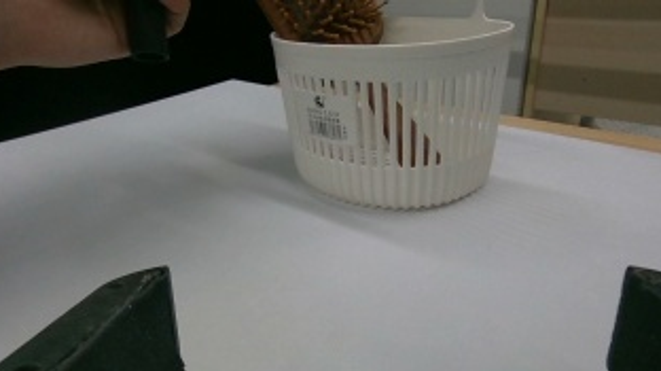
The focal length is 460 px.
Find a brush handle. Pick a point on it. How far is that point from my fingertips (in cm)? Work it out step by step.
Where the fingertips would meet: at (387, 280), depth ≈ 11.2 cm
Brush handle: at (151, 28), depth ≈ 30.5 cm
Forward = object depth − fingertip depth = 30.5 − 11.2 = 19.3 cm
Right of the fingertips ≈ -14.2 cm
Down from the fingertips ≈ -15.7 cm
Straight-line distance = √(forward² + right² + down²) = √(19.3² + (-14.2)² + (-15.7)²) = 28.6 cm
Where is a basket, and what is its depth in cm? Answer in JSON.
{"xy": [392, 100], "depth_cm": 26.0}
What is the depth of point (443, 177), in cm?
29.0
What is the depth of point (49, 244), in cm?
29.3
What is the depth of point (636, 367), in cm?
8.6
